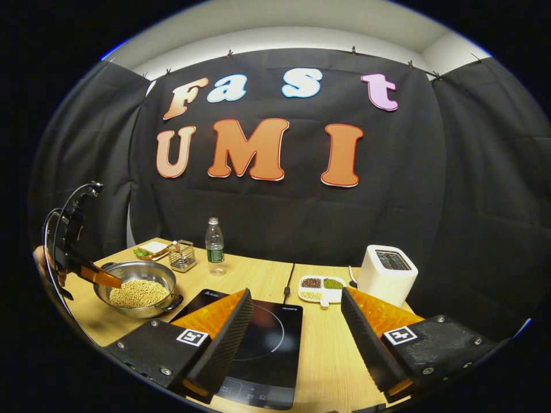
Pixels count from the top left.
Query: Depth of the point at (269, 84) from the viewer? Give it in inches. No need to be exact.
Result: 26 in, roughly.
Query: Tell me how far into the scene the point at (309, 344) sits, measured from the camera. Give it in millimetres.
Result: Close to 279 mm.
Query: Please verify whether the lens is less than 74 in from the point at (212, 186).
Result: yes
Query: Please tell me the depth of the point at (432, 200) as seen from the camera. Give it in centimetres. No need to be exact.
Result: Close to 59 cm.
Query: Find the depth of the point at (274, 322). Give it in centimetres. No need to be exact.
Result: It's 34 cm away.
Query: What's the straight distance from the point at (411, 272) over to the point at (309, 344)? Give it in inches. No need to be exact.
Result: Around 12 in, point to point.
